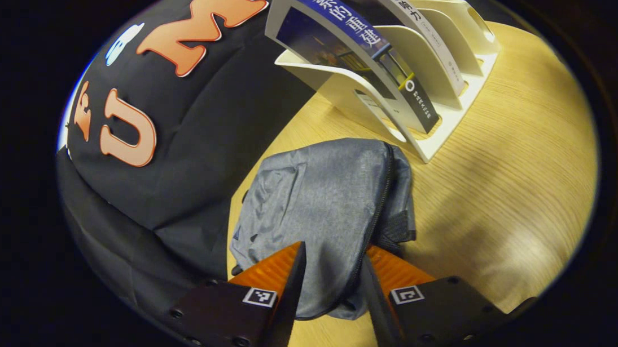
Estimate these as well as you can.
Checking: how far is the dark blue-spined book @ column 355, row 48 from my camera right now?
(A) 1.2 in
(B) 4.8 in
(C) 0.6 in
(D) 2.4 in
(B)
Does point column 263, row 100 or point column 429, row 62 sit farther from the camera?
(A) point column 429, row 62
(B) point column 263, row 100
(B)
What's the camera's distance to point column 266, row 87?
(A) 29.6 in
(B) 20.2 in
(B)
Point column 374, row 262 and point column 447, row 150: which is further from the camera?
(A) point column 374, row 262
(B) point column 447, row 150
(B)
For my depth test, please say which of point column 413, row 190 and point column 267, row 261 is the farther object.
(A) point column 267, row 261
(B) point column 413, row 190
(B)
